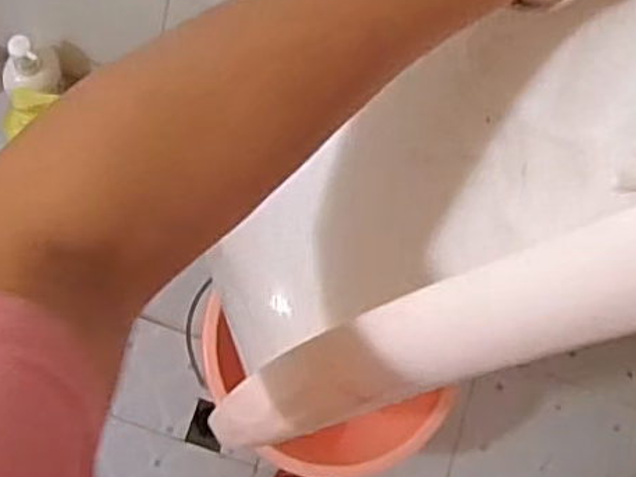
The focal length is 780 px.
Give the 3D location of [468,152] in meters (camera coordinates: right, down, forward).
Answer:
(0.057, -0.034, 0.330)

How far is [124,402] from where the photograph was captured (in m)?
1.180

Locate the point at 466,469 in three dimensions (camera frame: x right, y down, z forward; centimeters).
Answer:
(23.1, 37.9, 133.2)

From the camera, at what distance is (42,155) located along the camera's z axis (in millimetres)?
205

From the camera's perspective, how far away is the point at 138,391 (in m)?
1.189

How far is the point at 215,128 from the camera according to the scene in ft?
0.753

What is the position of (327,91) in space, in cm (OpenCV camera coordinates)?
(0.1, -4.6, 24.8)

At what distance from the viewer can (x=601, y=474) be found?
1385 millimetres

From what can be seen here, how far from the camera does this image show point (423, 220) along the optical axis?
1.130ft

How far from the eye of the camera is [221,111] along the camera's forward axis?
0.756 ft

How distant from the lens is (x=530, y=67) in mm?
319

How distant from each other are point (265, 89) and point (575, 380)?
50.59 inches

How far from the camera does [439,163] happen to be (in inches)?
13.28

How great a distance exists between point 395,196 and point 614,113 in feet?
0.301
